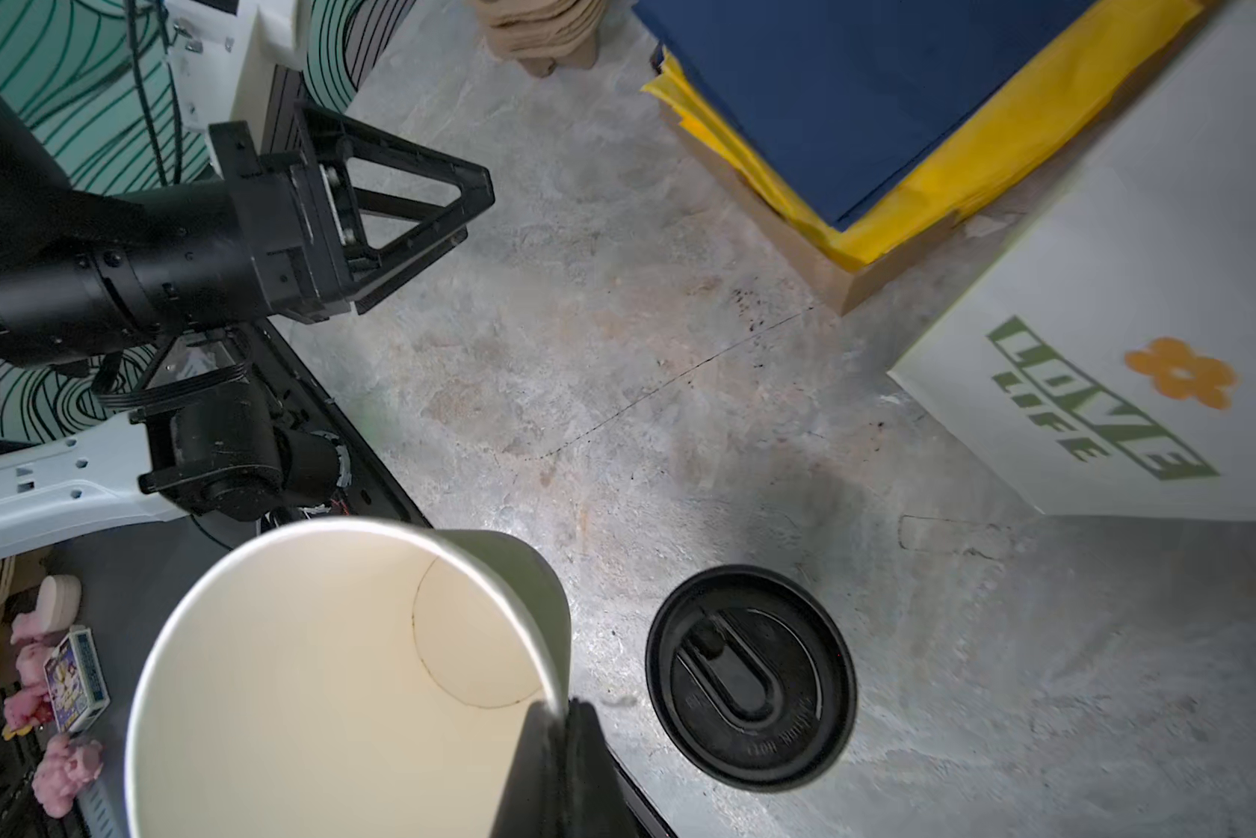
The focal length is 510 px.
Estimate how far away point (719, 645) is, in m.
0.220
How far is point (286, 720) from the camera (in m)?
0.119
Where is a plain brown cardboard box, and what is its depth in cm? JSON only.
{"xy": [840, 288], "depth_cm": 30.4}
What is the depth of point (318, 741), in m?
0.124
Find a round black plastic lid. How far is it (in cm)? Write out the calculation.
Pixel: (750, 664)
Endpoints: (676, 744), (826, 613)
Span in pixels = sqrt((826 - 676)**2 + (744 - 613)**2) = 199 px
True span ~ 8.4 cm
Distance = focal length * true span / span in pixels = 510 * 8.4 / 199 = 21.5 cm
